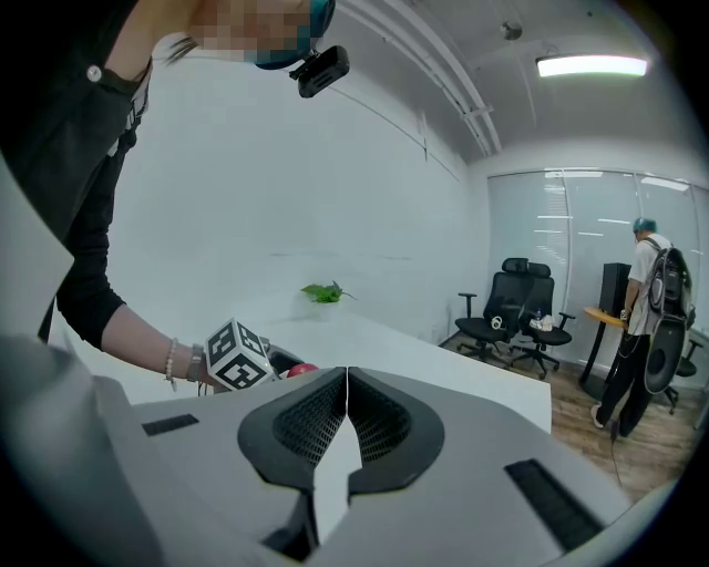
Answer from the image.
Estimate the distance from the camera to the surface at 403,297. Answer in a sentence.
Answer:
I'd estimate 1.291 metres.
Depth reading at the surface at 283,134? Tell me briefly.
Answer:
Estimated at 0.619 metres.
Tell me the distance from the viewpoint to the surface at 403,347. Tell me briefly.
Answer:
0.564 metres.
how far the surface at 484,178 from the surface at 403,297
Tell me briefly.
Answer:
Roughly 2.324 metres in a straight line.
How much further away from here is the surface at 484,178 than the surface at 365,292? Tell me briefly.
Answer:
Just about 0.816 metres.
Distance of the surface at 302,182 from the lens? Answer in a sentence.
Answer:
That's 0.728 metres.
